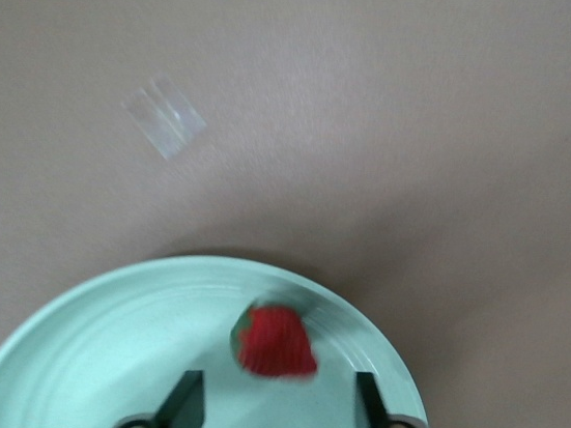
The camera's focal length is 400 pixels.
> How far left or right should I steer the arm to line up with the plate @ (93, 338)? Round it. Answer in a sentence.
The lateral shift required before the jaws line up with the plate @ (93, 338) is 8 cm left.
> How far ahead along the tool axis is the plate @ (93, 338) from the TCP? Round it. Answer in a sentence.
Ignoring sideways offset, the plate @ (93, 338) is ahead of the fingertips along the gripper's pointing direction by 1 cm.
